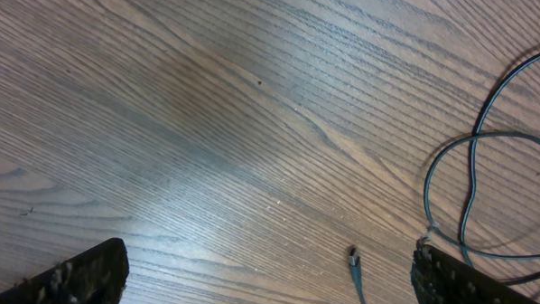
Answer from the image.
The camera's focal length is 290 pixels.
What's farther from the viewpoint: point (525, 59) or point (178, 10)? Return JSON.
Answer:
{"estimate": "point (525, 59)"}
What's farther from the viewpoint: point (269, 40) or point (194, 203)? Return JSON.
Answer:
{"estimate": "point (194, 203)"}
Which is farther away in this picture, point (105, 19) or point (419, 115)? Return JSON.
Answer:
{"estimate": "point (419, 115)"}
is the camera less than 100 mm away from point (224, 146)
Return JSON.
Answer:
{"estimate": false}
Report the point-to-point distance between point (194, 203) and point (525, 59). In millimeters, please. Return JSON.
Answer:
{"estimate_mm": 312}
